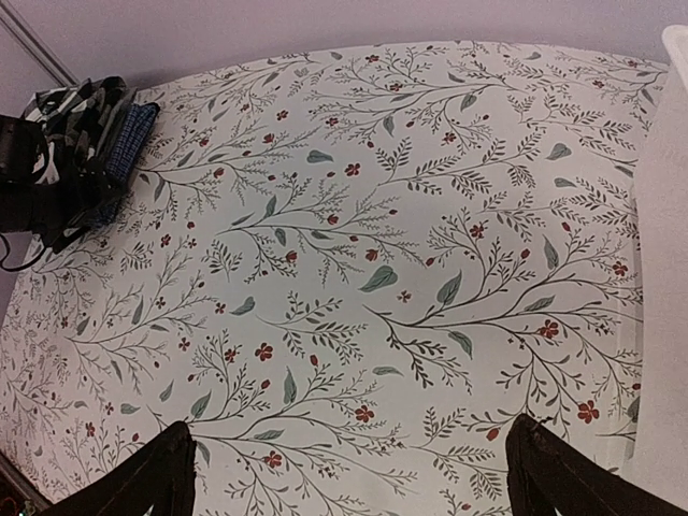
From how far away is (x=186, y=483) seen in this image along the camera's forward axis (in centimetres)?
8.4

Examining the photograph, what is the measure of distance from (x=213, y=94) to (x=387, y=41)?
27.6 centimetres

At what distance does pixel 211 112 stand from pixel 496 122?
38.9 centimetres

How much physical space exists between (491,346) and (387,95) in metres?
0.305

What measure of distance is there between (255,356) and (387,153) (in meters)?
0.239

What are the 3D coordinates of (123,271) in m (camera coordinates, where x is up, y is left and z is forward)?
(-0.019, 0.281, 0.404)

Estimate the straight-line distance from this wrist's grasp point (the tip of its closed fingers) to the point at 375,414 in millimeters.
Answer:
191

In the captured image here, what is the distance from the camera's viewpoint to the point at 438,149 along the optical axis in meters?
0.357

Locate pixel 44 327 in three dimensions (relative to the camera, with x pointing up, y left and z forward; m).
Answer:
(-0.106, 0.449, 0.411)

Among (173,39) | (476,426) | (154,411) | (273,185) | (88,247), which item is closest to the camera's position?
(476,426)

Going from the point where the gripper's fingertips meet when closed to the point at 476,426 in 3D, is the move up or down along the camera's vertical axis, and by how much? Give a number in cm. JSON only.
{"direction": "down", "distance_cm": 7.7}

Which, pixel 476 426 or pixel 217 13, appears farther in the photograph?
pixel 217 13

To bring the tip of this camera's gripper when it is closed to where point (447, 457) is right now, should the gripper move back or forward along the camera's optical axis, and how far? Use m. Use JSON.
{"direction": "forward", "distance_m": 0.148}

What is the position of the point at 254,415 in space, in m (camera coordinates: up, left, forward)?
(-0.139, 0.080, 0.292)

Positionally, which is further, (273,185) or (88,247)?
(88,247)

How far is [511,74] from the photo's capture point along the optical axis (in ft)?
1.243

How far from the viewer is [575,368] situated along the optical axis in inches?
9.48

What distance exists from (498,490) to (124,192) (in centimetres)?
52.6

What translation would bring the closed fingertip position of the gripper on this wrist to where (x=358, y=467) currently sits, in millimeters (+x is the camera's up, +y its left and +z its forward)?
(-112, -8, 161)

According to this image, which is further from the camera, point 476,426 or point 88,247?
point 88,247

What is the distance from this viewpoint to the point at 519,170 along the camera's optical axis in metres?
0.324

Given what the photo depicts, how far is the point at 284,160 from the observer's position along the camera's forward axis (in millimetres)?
402

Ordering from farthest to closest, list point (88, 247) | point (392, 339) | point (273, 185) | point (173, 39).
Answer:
point (173, 39) → point (88, 247) → point (273, 185) → point (392, 339)

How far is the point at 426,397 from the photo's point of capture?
0.265 meters

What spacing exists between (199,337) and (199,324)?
0.044 ft

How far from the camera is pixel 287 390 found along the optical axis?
0.965ft

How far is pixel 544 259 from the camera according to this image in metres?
0.283
